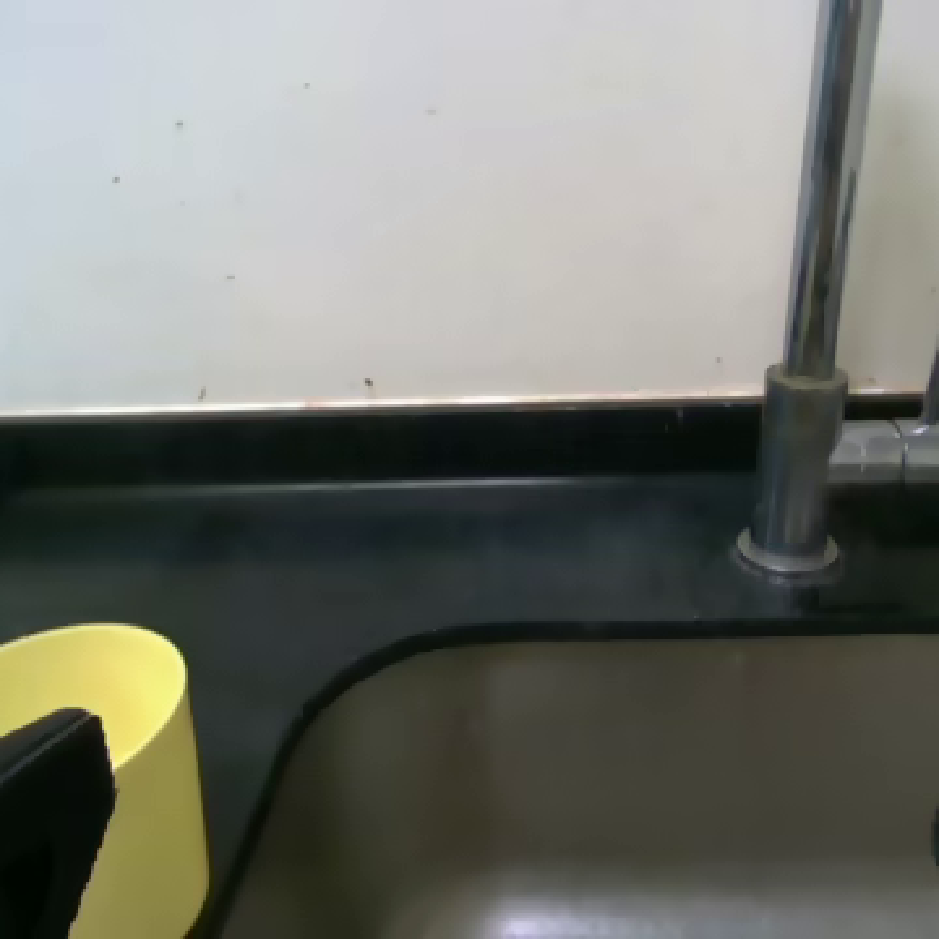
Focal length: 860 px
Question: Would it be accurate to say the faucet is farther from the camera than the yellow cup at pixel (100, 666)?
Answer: Yes.

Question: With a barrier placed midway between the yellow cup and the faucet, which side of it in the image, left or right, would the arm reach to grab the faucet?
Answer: Right.

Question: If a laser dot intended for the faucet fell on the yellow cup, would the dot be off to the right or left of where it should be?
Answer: Left.

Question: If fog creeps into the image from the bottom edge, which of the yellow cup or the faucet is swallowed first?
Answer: The yellow cup.

